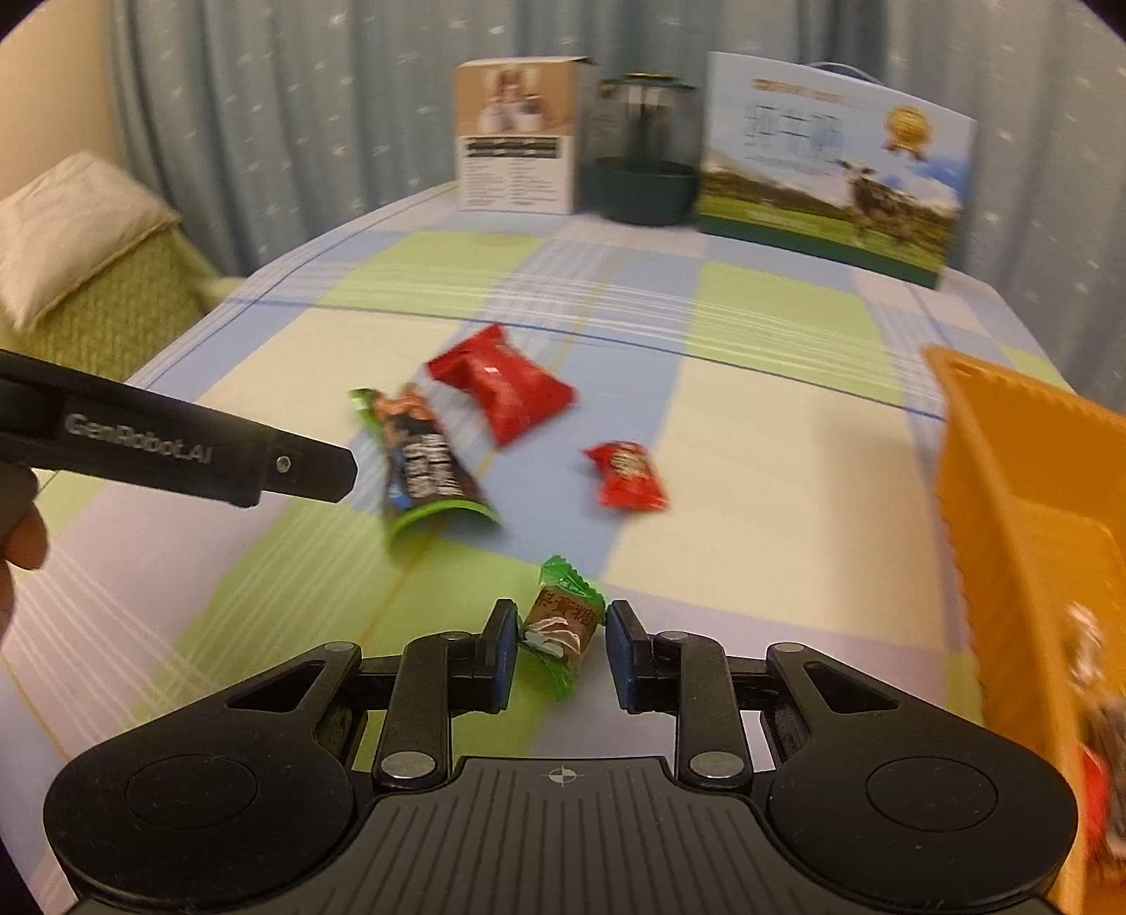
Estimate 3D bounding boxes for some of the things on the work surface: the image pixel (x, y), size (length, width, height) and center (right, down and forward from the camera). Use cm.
red snack packet: [630, 481]; [2.9, 2.8, 1.8]; [2.7, 0.8, 22.1] cm

